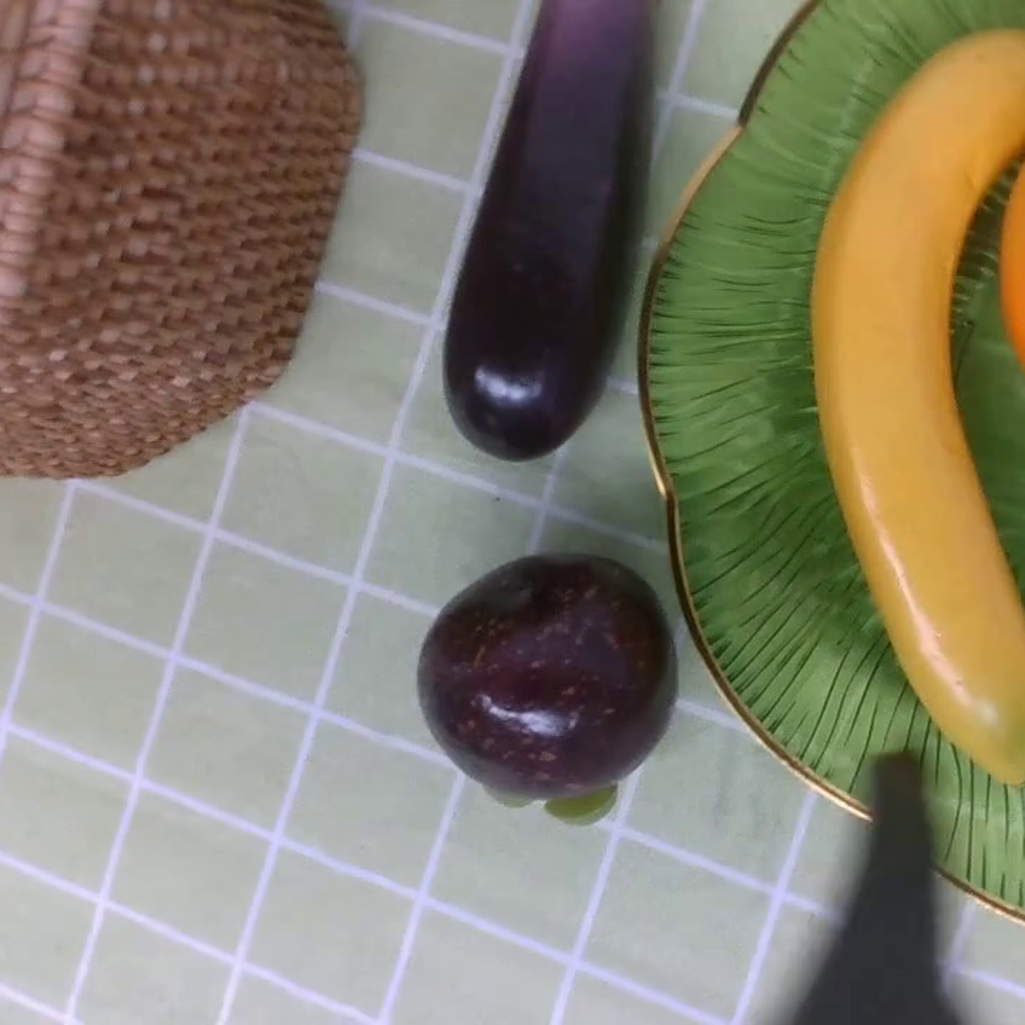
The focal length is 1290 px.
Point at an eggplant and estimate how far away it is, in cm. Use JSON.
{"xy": [548, 254], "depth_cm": 32.7}
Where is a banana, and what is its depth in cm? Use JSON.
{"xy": [967, 116], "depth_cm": 30.4}
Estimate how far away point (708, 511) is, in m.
0.330
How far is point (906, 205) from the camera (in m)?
0.303
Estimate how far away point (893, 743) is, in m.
0.327
